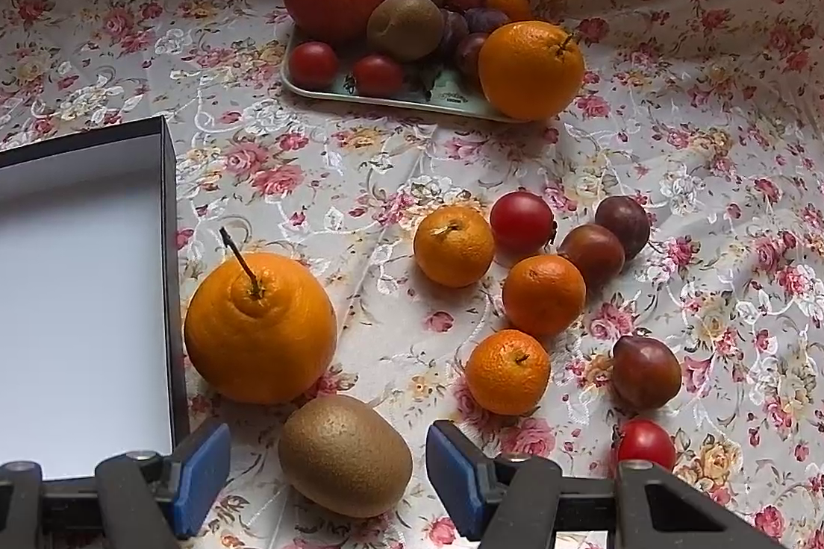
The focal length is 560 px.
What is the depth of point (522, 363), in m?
0.239
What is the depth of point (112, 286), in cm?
28.7
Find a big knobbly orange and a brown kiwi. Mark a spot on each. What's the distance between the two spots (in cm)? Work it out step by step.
Big knobbly orange: at (260, 321), depth ~ 21.5 cm
Brown kiwi: at (345, 455), depth ~ 20.6 cm
Gap across the image ~ 6.1 cm
Depth gap = 21.5 - 20.6 = 0.9 cm
Distance = sqrt(gap across the image**2 + depth gap**2) = sqrt(6.1**2 + 0.9**2) = 6.2 cm
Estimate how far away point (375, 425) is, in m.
0.218
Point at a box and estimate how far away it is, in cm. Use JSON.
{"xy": [170, 224], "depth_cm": 27.6}
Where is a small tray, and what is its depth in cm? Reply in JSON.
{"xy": [415, 97], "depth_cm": 35.9}
